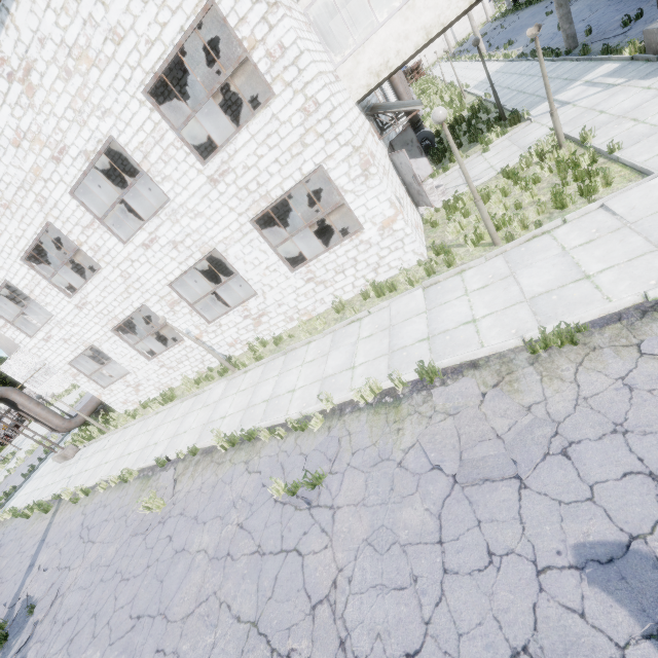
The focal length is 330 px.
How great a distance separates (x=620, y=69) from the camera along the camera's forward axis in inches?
441

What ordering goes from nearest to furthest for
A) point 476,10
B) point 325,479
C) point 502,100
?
point 325,479 → point 502,100 → point 476,10

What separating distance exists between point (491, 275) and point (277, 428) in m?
6.12

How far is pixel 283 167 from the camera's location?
8.98m

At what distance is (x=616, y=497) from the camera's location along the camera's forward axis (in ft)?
11.6

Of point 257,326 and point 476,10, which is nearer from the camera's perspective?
point 257,326

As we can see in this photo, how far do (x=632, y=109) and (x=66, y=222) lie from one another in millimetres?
17532

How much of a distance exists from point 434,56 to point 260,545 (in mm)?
89463

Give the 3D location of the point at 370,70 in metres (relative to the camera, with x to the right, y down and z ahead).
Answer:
(1.19, -7.42, 9.44)

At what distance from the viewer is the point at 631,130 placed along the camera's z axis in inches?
324

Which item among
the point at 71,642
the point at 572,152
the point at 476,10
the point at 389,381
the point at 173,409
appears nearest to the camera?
the point at 389,381

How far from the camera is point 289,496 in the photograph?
21.0 ft

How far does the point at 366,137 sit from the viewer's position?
30.9ft

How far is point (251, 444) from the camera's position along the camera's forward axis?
28.0 feet

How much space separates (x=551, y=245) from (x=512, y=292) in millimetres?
1473

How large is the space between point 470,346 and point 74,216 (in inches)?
509

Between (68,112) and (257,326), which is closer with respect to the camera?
(68,112)

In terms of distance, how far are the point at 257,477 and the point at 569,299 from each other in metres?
7.17

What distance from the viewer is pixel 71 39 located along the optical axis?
26.1ft

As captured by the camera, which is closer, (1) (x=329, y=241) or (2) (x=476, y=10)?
(1) (x=329, y=241)

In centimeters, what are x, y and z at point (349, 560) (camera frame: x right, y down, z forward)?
(29, 338, 480)

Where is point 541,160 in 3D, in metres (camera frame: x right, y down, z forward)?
(6.34, -5.02, 9.82)

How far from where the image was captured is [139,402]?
53.9ft
